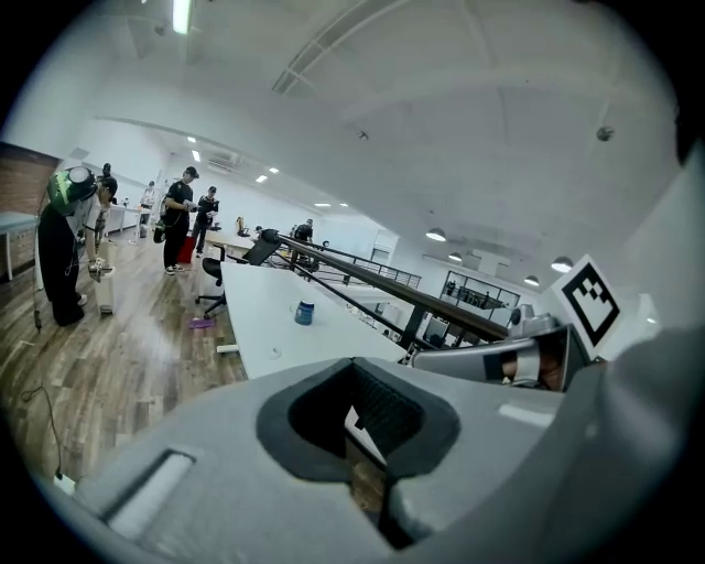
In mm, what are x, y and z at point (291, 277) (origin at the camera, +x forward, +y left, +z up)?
(1248, 468, 8)

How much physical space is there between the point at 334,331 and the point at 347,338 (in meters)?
0.066

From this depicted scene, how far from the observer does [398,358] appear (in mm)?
601

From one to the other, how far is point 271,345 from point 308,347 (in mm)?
120

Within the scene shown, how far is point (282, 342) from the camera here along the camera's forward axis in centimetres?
49.4

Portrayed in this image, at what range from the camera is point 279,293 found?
0.863 meters

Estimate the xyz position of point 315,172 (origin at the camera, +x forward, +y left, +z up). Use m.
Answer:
(2.991, 0.726, 2.133)

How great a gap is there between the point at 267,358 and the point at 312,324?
28.1 centimetres

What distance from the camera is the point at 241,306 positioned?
0.599m

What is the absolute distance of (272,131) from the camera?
2.083m

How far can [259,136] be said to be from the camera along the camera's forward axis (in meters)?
2.002

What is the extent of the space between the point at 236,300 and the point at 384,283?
0.726 m

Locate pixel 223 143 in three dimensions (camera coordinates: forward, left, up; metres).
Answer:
(1.704, 1.928, 2.019)

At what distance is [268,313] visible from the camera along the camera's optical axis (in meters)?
0.633

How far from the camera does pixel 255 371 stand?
344 mm

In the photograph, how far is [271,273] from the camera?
1.169m

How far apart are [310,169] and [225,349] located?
3.271 m
